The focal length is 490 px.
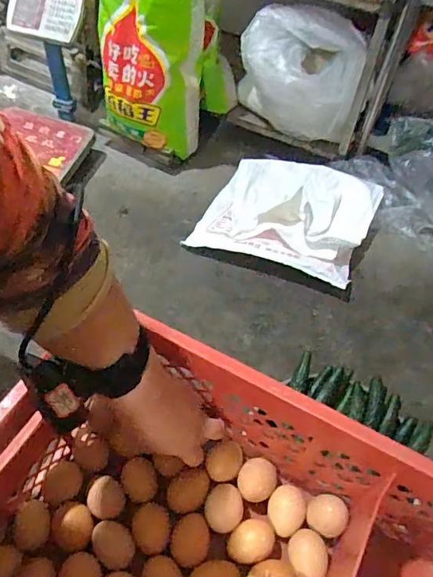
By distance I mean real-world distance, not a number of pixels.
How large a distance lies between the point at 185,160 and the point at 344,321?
0.788 meters

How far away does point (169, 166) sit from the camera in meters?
1.768

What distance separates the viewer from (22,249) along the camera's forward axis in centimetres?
30.0

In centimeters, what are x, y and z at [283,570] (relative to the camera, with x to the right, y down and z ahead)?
(6.7, 28.2, 48.6)

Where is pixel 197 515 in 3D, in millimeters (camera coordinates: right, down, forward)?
(-20, 244, 520)

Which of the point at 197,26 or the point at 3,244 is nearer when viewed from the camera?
the point at 3,244

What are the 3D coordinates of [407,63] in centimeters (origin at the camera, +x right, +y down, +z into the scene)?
(65.2, -76.8, 174.4)

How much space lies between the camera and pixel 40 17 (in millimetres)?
1623

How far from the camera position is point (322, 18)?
150.6cm

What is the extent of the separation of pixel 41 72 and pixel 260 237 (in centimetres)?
118.6

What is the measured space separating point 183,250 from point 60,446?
1028mm

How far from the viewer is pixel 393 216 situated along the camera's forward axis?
1.638 m

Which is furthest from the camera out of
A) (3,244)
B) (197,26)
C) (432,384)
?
(197,26)

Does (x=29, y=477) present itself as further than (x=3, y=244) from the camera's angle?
Yes

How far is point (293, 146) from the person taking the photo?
70.46 inches

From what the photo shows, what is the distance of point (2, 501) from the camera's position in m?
0.478

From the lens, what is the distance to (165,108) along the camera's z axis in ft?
5.291

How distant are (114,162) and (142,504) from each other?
1.507 meters

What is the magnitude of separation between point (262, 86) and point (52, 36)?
0.699m

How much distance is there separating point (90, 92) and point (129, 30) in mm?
577

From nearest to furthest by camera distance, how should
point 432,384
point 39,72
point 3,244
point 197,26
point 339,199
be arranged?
point 3,244
point 432,384
point 197,26
point 339,199
point 39,72

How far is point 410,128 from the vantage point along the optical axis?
5.280 feet

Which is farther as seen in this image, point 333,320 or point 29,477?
point 333,320
